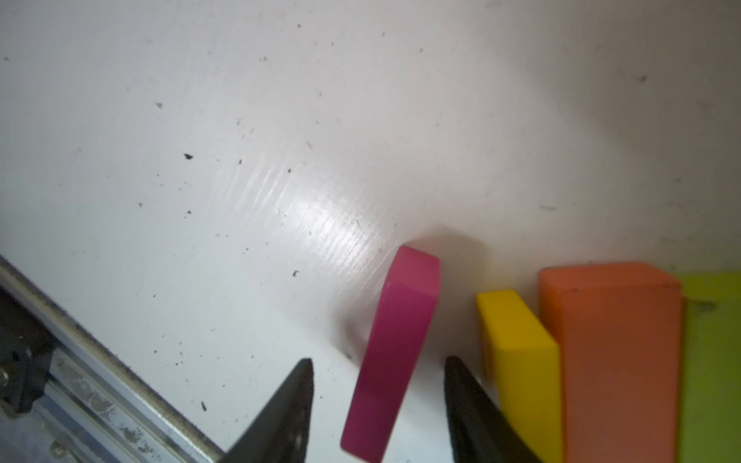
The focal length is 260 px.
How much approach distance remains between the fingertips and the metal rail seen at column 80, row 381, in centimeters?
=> around 3.3 centimeters
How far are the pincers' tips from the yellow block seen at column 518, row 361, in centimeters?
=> around 4.9 centimeters
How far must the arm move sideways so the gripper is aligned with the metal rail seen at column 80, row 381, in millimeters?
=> 173 millimeters to the left
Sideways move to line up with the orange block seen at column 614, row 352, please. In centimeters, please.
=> 6.7 centimeters to the right
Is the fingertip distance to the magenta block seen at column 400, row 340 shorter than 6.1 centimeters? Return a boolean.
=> true
